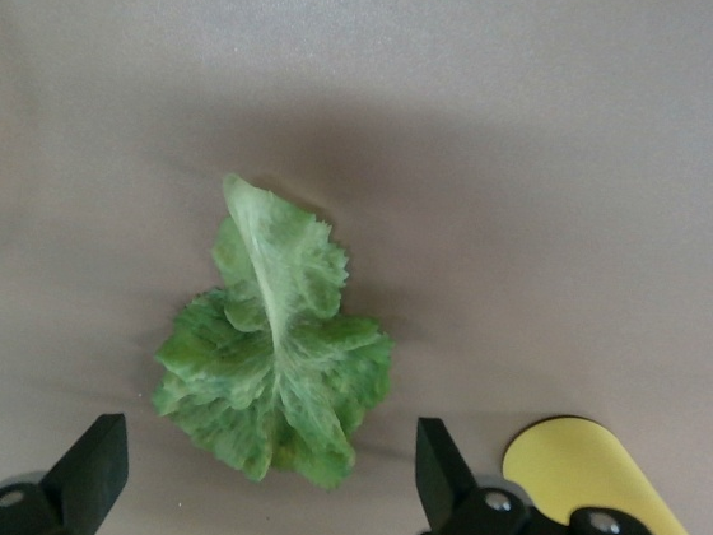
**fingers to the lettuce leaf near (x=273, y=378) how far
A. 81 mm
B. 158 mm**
A

